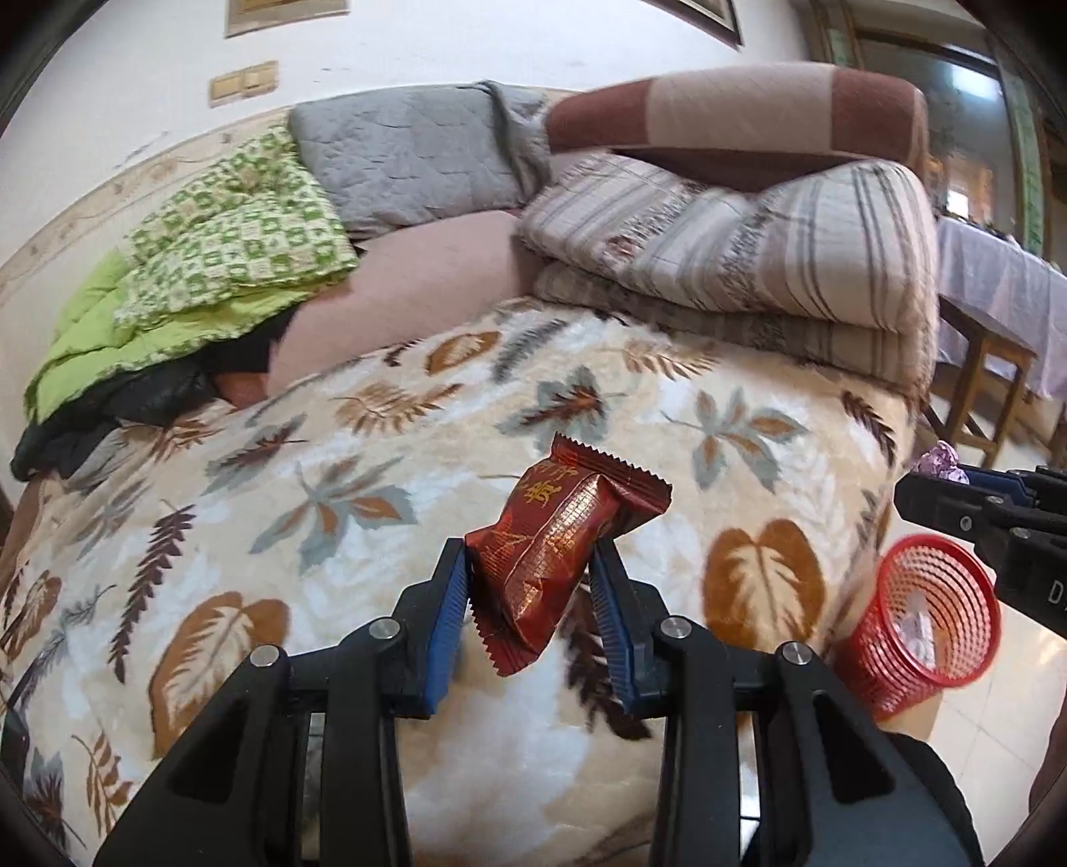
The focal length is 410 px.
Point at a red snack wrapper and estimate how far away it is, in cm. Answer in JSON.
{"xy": [557, 553], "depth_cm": 10.1}
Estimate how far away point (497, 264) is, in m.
0.783
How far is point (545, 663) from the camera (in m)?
0.201
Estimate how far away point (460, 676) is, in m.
0.195
